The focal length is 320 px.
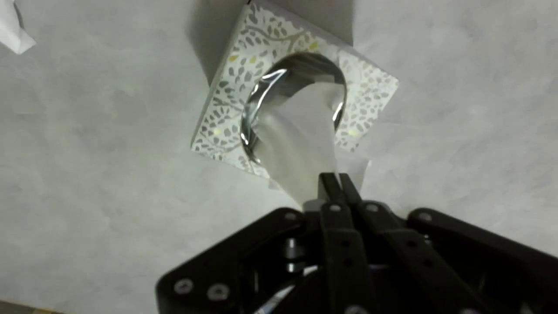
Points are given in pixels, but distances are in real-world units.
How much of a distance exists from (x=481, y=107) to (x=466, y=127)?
28mm

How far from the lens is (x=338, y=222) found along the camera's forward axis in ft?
0.38

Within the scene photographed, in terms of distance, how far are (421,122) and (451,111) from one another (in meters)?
0.04

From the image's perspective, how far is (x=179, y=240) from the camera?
0.46m

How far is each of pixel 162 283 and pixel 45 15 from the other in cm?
34.6

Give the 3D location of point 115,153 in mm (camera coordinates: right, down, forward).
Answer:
(-198, -6, 388)

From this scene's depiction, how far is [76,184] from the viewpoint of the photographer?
40.9cm

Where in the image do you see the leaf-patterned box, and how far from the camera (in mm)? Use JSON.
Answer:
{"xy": [366, 95], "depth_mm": 222}

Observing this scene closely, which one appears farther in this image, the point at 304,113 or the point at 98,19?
the point at 98,19

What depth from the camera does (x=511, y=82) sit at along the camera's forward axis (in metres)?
0.35

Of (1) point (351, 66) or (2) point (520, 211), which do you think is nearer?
(1) point (351, 66)

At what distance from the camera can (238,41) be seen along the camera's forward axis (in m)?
0.20

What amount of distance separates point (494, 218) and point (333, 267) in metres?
0.47

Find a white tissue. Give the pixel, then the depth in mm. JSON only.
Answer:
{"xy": [301, 135], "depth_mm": 186}

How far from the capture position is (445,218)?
11.9 centimetres

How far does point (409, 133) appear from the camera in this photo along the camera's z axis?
15.00 inches

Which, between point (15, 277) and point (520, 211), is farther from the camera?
point (15, 277)

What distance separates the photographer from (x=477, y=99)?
0.36 m

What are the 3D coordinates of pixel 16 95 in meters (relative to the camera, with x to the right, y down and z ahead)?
(-0.287, -0.069, 0.350)
